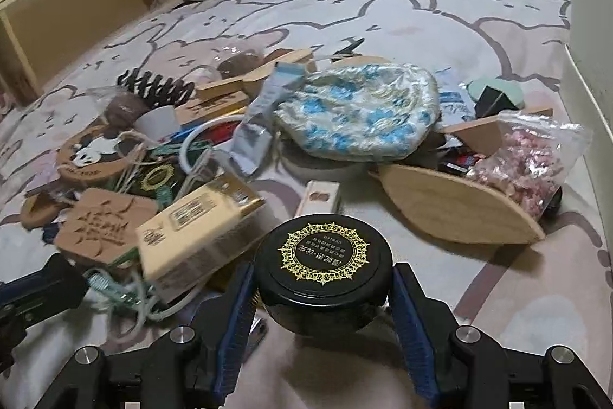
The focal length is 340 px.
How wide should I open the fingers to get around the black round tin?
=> 1.8 inches.
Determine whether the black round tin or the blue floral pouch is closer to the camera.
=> The black round tin.
